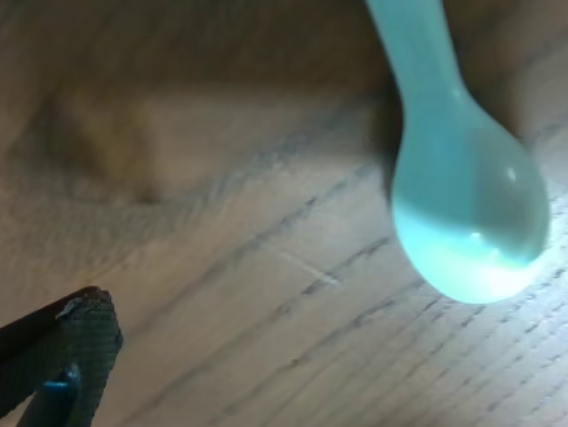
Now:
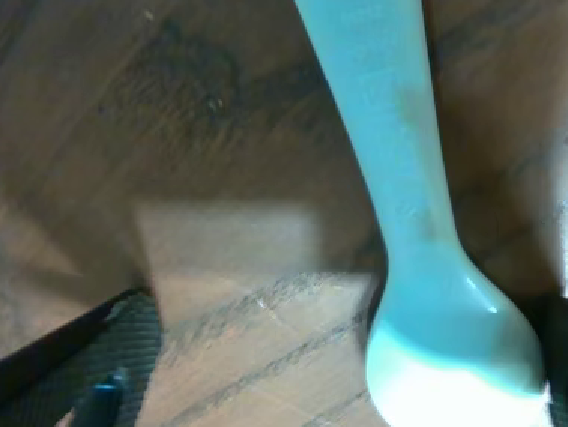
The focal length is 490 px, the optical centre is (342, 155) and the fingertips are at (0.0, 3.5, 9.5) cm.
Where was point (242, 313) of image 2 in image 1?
[259, 168]
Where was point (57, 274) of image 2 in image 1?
[92, 142]
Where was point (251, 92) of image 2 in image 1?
out of view
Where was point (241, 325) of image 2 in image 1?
[258, 180]
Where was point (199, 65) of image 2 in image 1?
out of view
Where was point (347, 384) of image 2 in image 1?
[352, 239]
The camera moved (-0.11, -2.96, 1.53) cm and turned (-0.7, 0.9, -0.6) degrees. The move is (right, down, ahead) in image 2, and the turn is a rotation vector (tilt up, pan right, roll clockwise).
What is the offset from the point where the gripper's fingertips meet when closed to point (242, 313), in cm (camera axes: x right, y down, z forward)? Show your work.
Same point in image 1: (259, 168)
Lens distortion: small
With the camera's turn undone = (259, 168) rotated by (0.7, -0.9, 0.6) degrees = (251, 161)
Disparity in y = 161 - 313 = -152 px
Pixels from centre = 161 - 155 = 6 px
Depth = (focal length · move down - pixels from centre · move ahead) / disparity = (490 · (-2.96) - 6 · 1.53) / (-152) = (-1450.4 - 9.18) / (-152) = -1459.58 / (-152) = 9.6 cm
Right of the camera = (x - centre x) · depth / focal length = (242 - 342) · 9.6 / 490 = -2.0 cm
Down from the camera = (y - centre y) · depth / focal length = (313 - 155) · 9.6 / 490 = 3.1 cm
Offset = (right, down, depth) - fingertips = (-2.0, 3.1, 9.6) - (0.0, 3.5, 9.5) = (-2.0, -0.4, 0.1) cm
Would closing now pinch that exact spot? yes
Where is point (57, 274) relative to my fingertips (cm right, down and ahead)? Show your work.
Same point in image 1: (92, 142)
Lens distortion: small
With the camera's turn undone = (92, 142) rotated by (0.7, -0.9, 0.6) degrees = (82, 133)
Disparity in y = 133 - 274 = -141 px
Pixels from centre = 133 - 155 = -22 px
Depth = (focal length · move down - pixels from centre · move ahead) / disparity = (490 · (-2.96) - (-22) · 1.53) / (-141) = (-1450.4 - (-33.66)) / (-141) = -1416.74 / (-141) = 10.0 cm
Right of the camera = (x - centre x) · depth / focal length = (57 - 342) · 10.0 / 490 = -5.8 cm
Down from the camera = (y - centre y) · depth / focal length = (274 - 155) · 10.0 / 490 = 2.4 cm
Offset = (right, down, depth) - fingertips = (-5.8, 2.4, 10.0) - (0.0, 3.5, 9.5) = (-5.8, -1.1, 0.5) cm
Would closing now pinch that exact spot? no
